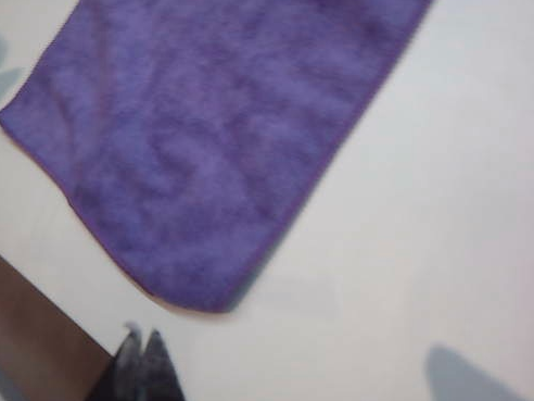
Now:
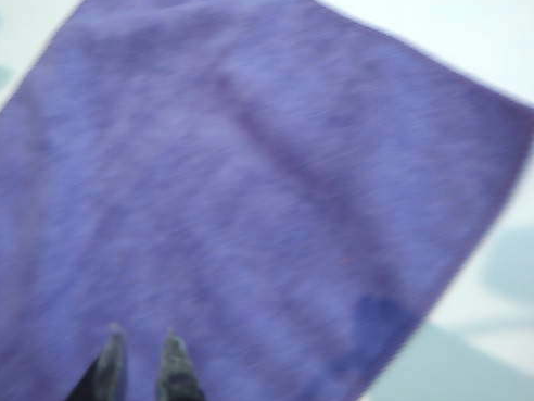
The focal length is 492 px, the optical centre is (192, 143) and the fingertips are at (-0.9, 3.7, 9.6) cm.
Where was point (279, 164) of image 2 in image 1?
out of view
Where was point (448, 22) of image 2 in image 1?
out of view
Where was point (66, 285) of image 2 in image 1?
[135, 110]
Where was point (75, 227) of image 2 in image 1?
[138, 73]
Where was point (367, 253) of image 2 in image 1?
[359, 17]
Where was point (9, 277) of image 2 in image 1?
[89, 118]
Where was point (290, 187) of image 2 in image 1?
out of view
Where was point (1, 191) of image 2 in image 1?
[77, 68]
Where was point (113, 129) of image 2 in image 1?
[160, 3]
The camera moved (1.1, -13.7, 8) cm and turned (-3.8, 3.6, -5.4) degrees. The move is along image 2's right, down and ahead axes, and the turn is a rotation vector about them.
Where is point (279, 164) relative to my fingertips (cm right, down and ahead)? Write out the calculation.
Match in image 1: out of view, so can't triangulate
Estimated depth ≈ 25.7 cm
Right of the camera = (x - centre x) × depth / focal length = (279 - 192) × 25.7 / 492 = 4.5 cm
Down from the camera = (y - centre y) × depth / focal length = (164 - 143) × 25.7 / 492 = 1.1 cm
From the fingertips = (right, down, depth) - fingertips = (4.5, 1.1, 25.7) - (-0.9, 3.7, 9.6) = (5.4, -2.6, 16.1) cm
Between the fingers? no
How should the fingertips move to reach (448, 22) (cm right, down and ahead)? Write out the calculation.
Match in image 1: out of view, so can't triangulate
Estimated depth ≈ 24.1 cm
Right of the camera = (x - centre x) × depth / focal length = (448 - 192) × 24.1 / 492 = 12.5 cm
Down from the camera = (y - centre y) × depth / focal length = (22 - 143) × 24.1 / 492 = -5.9 cm
From the fingertips = (right, down, depth) - fingertips = (12.5, -5.9, 24.1) - (-0.9, 3.7, 9.6) = (13.4, -9.6, 14.5) cm
Between the fingers? no
